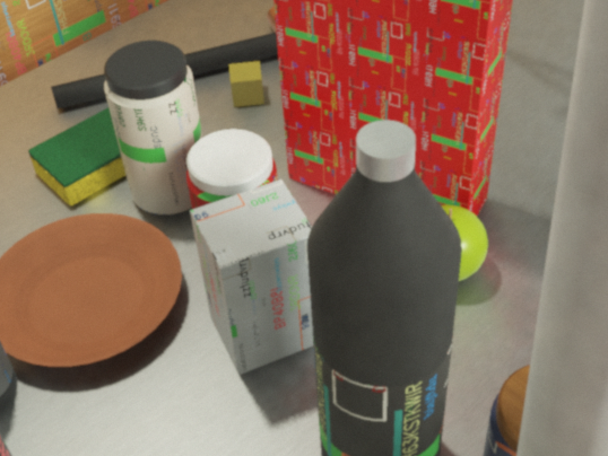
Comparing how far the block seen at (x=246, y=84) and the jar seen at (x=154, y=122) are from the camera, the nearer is the jar.
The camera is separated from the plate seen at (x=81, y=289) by 0.81 meters.
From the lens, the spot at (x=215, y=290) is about 0.71 meters away.
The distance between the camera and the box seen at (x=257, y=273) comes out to 0.67 meters.
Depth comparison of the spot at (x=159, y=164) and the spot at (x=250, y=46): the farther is the spot at (x=250, y=46).
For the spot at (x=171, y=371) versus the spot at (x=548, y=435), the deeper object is the spot at (x=171, y=371).
